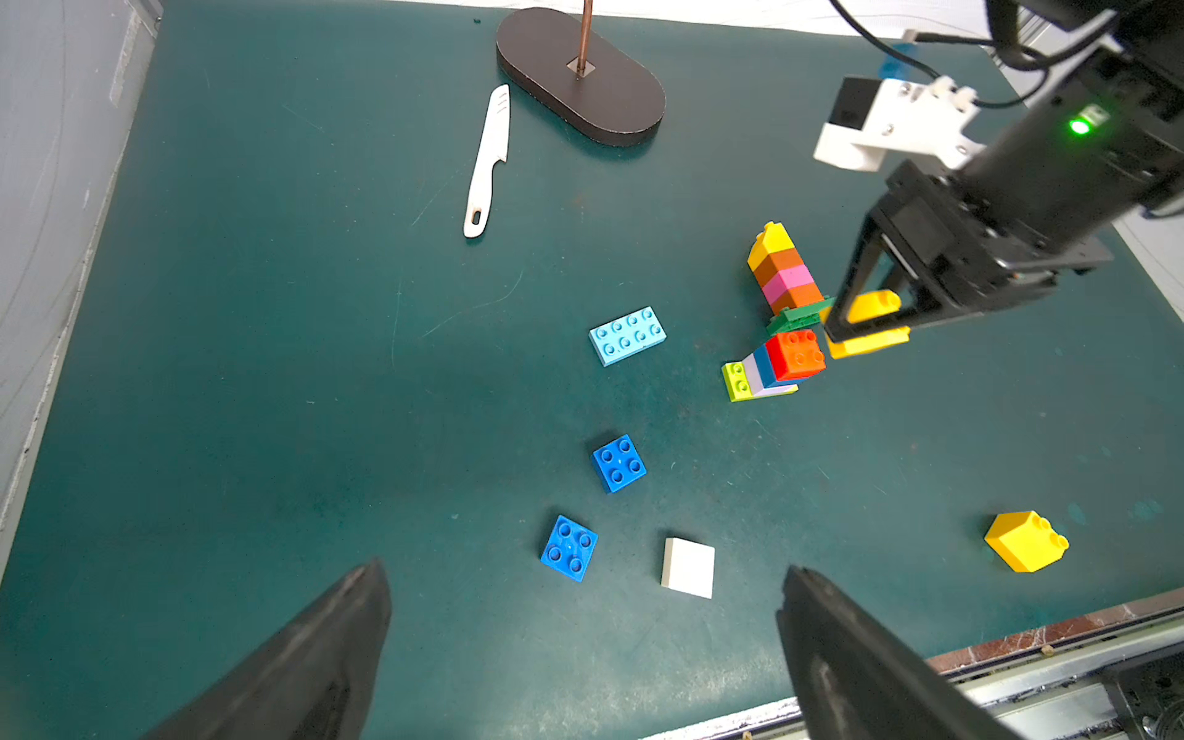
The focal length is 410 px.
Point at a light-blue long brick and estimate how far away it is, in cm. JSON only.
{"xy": [627, 335], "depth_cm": 36.8}
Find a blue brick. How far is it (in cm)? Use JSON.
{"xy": [570, 549], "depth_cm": 29.5}
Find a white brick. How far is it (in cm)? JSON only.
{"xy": [687, 567], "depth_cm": 29.9}
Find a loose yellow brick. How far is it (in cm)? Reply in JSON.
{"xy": [1025, 542], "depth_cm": 33.1}
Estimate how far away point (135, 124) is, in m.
0.388
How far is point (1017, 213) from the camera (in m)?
0.178
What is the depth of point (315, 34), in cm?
45.9
